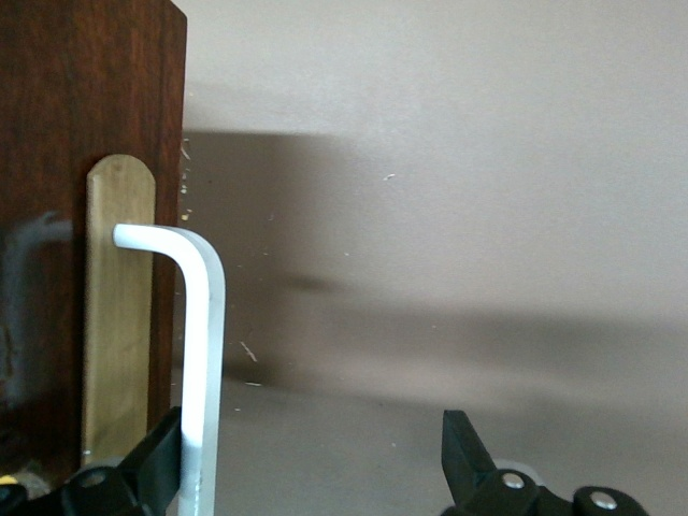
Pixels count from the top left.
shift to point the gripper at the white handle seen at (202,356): Left: 0.034 metres, up: 0.037 metres
